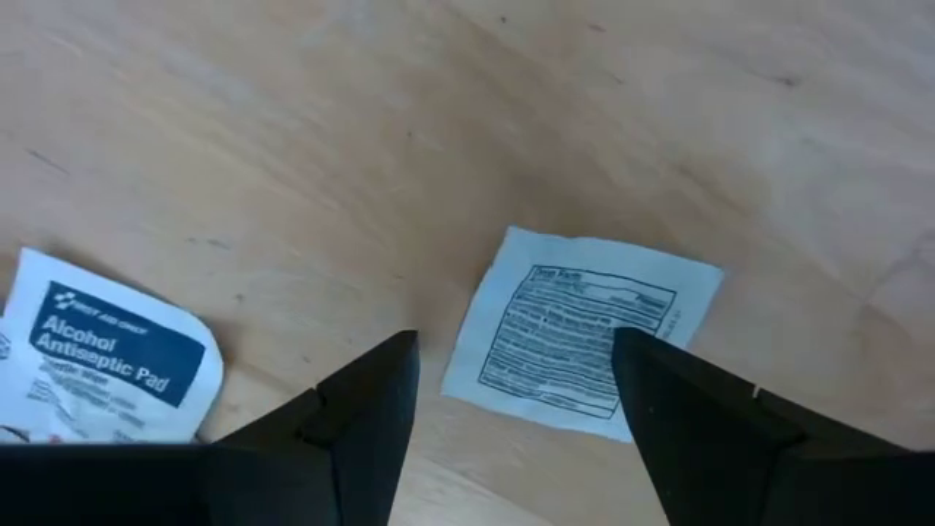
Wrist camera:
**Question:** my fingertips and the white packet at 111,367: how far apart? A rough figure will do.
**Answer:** Around 10 cm

